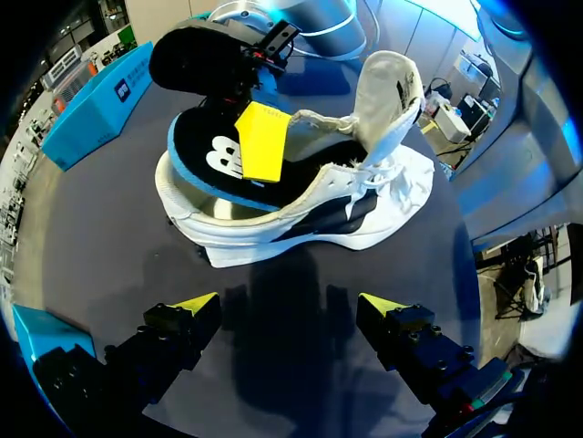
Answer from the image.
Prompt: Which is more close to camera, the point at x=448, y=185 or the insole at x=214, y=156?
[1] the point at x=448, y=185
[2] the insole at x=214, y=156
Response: [2] the insole at x=214, y=156

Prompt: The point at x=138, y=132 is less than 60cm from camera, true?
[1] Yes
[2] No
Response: [1] Yes

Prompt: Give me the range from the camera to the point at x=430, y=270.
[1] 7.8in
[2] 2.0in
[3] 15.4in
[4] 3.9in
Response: [1] 7.8in

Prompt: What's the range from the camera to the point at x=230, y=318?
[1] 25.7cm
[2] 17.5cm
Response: [2] 17.5cm

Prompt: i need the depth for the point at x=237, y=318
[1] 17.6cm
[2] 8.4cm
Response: [1] 17.6cm

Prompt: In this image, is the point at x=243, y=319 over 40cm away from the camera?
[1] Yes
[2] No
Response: [2] No

